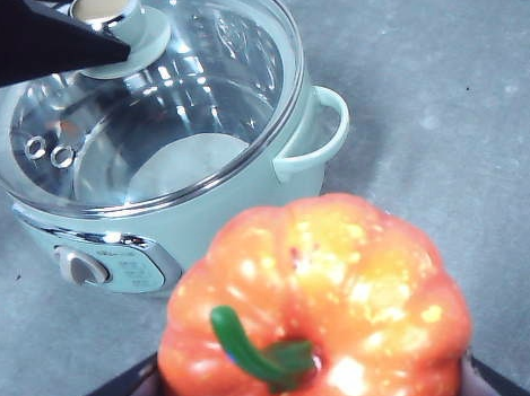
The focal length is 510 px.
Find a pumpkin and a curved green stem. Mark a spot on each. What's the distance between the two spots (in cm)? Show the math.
Pumpkin: at (319, 348), depth ≈ 10.9 cm
Curved green stem: at (252, 350), depth ≈ 9.9 cm
Difference across the image ≈ 1.3 cm
Depth difference = 10.9 - 9.9 = 1.0 cm
Distance = sqrt(difference across the image^2 + depth difference^2) = sqrt(1.3^2 + 1.0^2) = 1.6 cm
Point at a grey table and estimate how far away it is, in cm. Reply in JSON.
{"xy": [528, 144], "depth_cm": 47.2}
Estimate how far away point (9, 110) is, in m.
0.395
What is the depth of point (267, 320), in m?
0.108
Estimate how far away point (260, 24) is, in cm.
40.3
